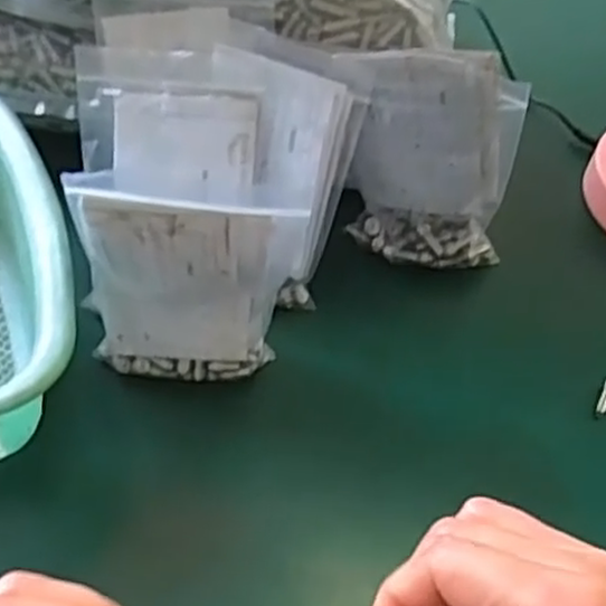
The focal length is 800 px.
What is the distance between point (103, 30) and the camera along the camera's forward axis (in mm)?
454

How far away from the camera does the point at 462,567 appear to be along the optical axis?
0.20 metres

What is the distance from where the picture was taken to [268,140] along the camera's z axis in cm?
42.2

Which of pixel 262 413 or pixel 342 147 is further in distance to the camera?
pixel 262 413

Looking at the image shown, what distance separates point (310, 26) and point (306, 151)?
85mm

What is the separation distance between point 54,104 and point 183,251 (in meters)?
0.20

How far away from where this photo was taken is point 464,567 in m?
0.20

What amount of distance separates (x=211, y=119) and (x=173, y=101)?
22 mm

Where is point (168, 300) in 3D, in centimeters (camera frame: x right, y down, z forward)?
(-6.3, -0.1, 37.5)

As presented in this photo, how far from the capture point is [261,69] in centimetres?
41.2

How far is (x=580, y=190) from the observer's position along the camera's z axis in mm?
548

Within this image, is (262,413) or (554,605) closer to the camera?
(554,605)

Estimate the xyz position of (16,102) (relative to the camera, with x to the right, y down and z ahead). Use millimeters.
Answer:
(-170, -117, 497)

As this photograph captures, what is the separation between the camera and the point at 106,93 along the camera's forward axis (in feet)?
1.41

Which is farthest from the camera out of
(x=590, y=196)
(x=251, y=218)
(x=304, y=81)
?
(x=590, y=196)

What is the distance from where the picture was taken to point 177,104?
424 mm

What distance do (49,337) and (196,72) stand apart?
0.17m

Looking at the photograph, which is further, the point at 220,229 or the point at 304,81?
the point at 304,81

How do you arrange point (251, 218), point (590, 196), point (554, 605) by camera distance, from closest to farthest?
point (554, 605), point (251, 218), point (590, 196)

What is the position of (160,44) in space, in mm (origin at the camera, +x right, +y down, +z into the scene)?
(-73, -131, 435)

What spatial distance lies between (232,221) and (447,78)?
0.431 feet

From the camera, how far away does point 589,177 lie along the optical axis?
0.54 meters
